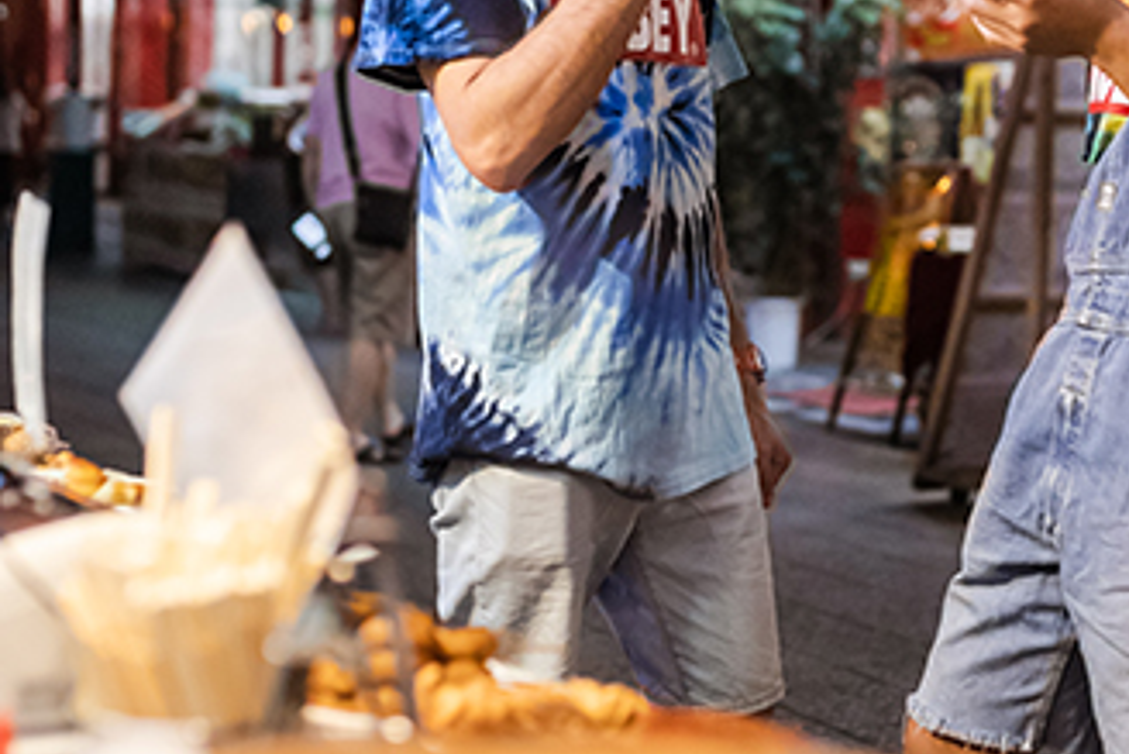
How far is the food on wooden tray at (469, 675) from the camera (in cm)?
128.3
